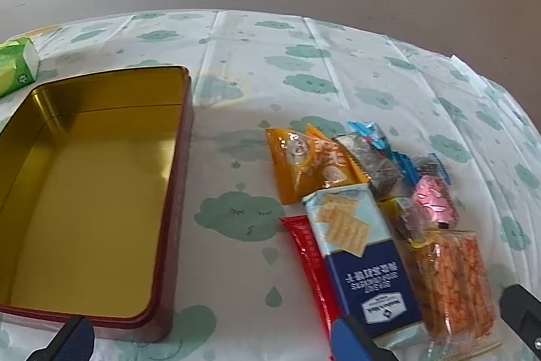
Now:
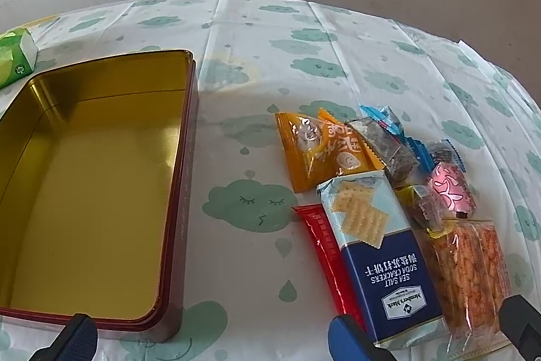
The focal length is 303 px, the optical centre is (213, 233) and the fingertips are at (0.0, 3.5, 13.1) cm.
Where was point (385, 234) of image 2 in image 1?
[367, 243]
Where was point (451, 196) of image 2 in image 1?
[434, 208]
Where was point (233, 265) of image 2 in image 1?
[222, 272]
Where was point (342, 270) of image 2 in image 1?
[324, 277]
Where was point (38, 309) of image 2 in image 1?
[38, 307]
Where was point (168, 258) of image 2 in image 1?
[161, 263]
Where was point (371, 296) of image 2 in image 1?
[351, 302]
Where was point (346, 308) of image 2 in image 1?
[329, 313]
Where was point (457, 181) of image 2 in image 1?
[440, 193]
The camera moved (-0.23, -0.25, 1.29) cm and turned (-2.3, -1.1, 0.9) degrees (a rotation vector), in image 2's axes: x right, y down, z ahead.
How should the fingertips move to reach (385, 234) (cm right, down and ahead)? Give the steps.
Match in image 1: (367, 243)
Lens distortion: too large to triangulate
Estimated depth ≈ 16.5 cm
Right of the camera ≈ 10.6 cm
Down from the camera ≈ 0.1 cm
From the fingertips = (right, down, depth) - fingertips = (10.6, 0.1, 16.5) - (0.0, 3.5, 13.1) = (10.6, -3.4, 3.4) cm
Between the fingers? no
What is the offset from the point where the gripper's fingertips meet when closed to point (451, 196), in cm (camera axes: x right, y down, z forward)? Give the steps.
Match in image 1: (434, 208)
Lens distortion: too large to triangulate
Estimated depth ≈ 17.8 cm
Right of the camera ≈ 18.3 cm
Down from the camera ≈ -2.8 cm
From the fingertips = (right, down, depth) - fingertips = (18.3, -2.8, 17.8) - (0.0, 3.5, 13.1) = (18.3, -6.3, 4.7) cm
Between the fingers? no
